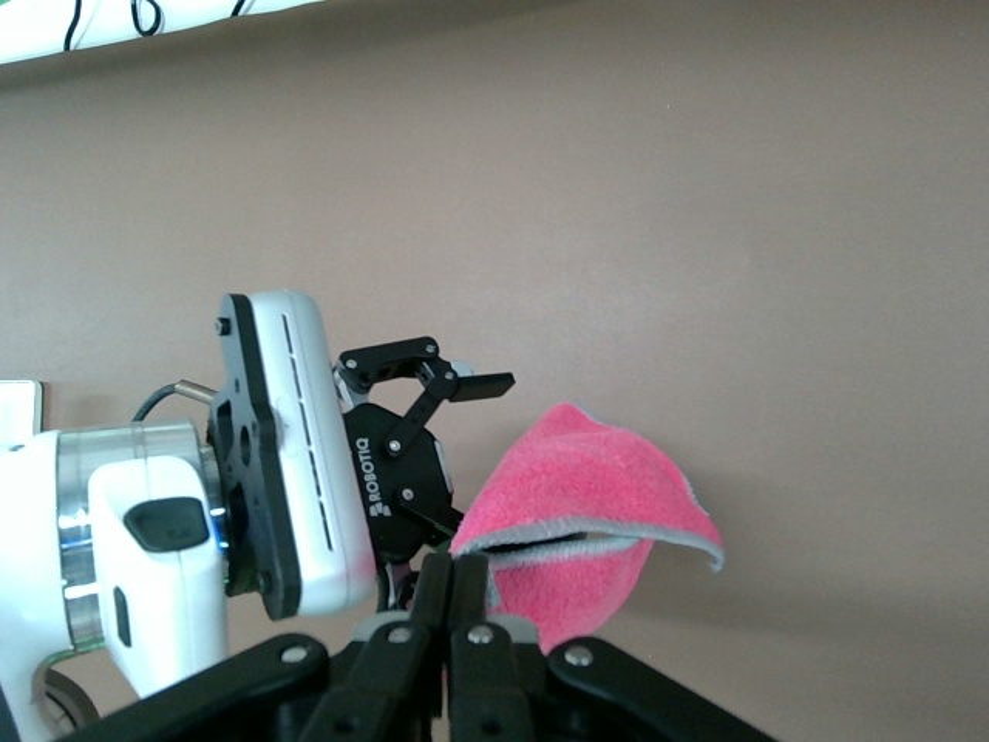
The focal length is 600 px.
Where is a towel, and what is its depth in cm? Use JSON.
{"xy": [597, 510], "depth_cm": 17.8}
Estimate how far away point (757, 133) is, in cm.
51.2
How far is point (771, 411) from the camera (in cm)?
49.3
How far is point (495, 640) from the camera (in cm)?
11.6
